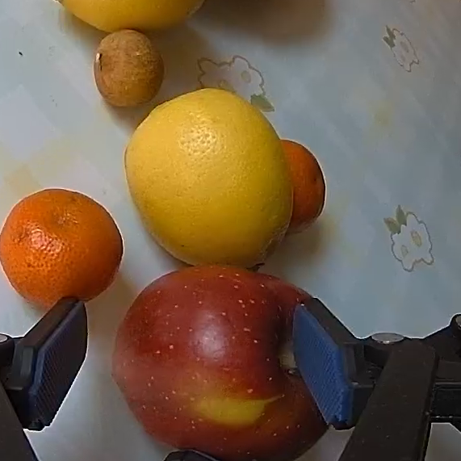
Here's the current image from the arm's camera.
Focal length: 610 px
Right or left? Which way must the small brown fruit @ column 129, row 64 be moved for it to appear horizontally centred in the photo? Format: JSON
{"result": "right"}
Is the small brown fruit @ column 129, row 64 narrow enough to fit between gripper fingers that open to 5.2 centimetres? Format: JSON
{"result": true}
